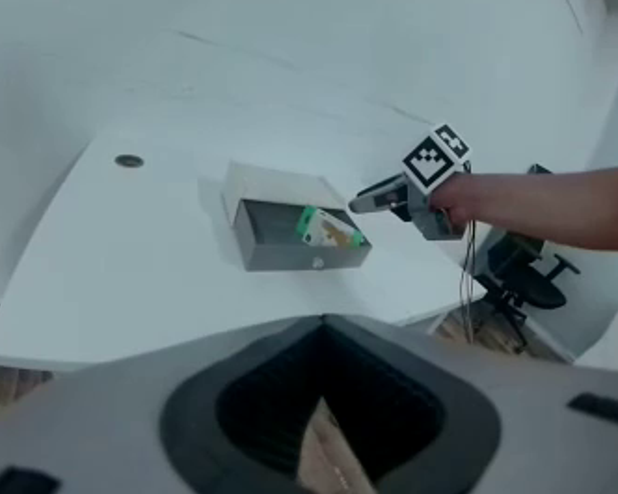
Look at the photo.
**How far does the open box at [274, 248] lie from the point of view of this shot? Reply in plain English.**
Its depth is about 0.432 m.

